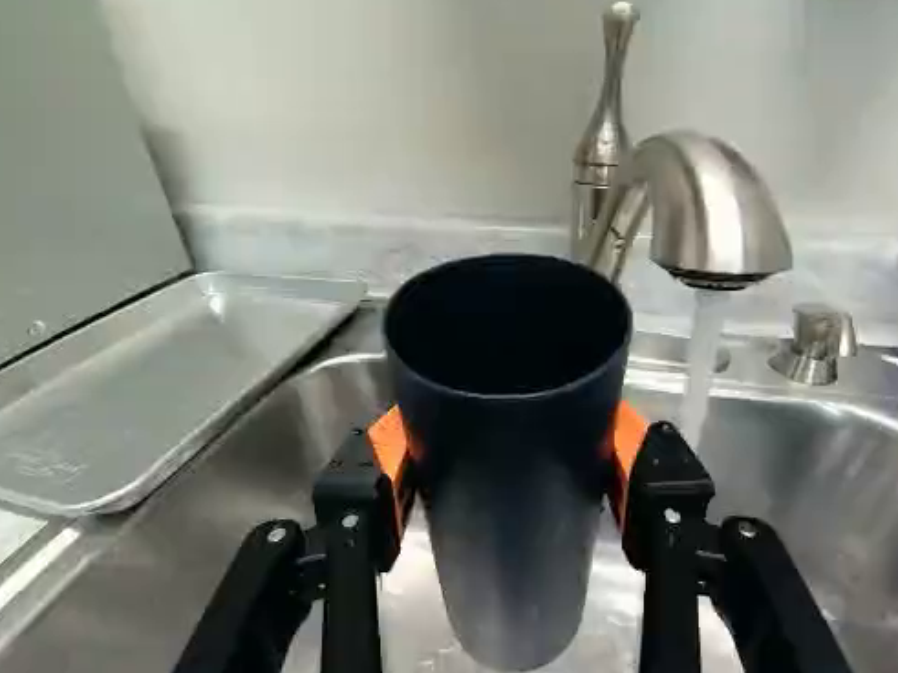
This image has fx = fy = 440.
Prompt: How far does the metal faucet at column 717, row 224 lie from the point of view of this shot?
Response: It's about 16.2 cm away.

